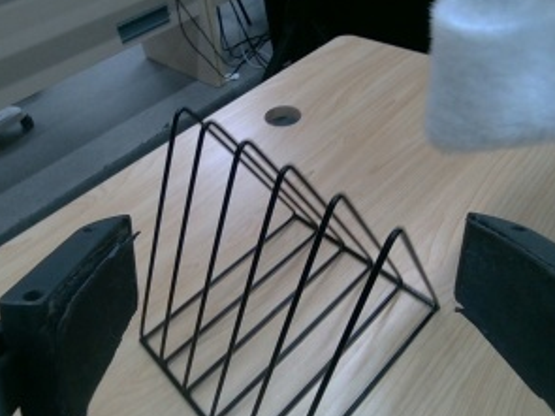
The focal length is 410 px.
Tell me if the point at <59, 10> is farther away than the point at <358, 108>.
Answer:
Yep
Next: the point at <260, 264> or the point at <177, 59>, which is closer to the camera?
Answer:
point at <260, 264>
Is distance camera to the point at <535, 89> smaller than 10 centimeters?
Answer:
Nope
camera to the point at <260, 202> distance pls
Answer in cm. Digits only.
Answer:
44.0
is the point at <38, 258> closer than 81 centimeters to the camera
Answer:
Yep
